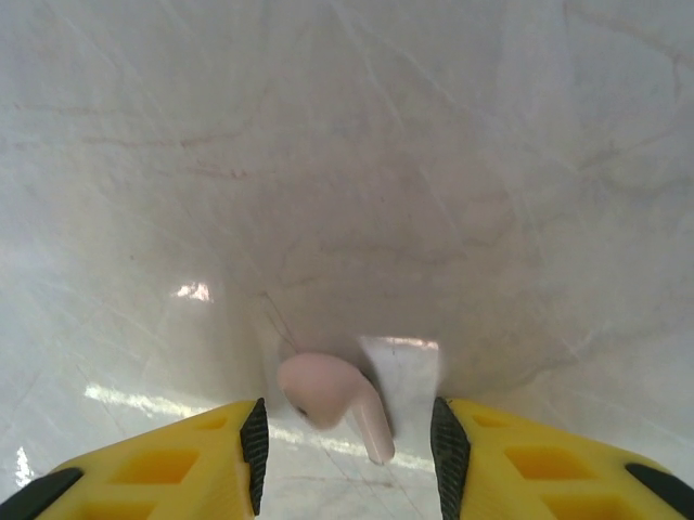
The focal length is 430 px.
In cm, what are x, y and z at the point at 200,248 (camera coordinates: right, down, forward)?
(-2.7, -0.2, 8.1)

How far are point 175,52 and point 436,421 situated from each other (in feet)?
0.272

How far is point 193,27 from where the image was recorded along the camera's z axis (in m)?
0.065

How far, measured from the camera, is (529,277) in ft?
0.251

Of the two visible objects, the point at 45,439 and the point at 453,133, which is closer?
the point at 453,133

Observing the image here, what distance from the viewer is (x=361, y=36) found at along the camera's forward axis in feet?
0.208

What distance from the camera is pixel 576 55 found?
6.1cm

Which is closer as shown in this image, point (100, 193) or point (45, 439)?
point (100, 193)

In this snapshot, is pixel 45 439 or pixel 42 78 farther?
pixel 45 439

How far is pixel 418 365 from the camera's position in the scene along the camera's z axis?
8.7 centimetres

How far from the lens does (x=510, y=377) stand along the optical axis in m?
0.086

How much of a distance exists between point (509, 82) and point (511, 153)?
0.011 meters

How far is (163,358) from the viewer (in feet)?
0.309

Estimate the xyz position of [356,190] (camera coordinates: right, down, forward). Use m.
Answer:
(0.002, -0.012, 0.073)

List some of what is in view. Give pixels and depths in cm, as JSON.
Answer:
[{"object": "table", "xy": [347, 163], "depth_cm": 7.1}, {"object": "pale pink earbud", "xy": [331, 399], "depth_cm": 8.8}]

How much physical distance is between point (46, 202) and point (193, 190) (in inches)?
1.20

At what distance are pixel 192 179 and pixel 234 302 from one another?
0.084 ft

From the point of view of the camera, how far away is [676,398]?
0.084m
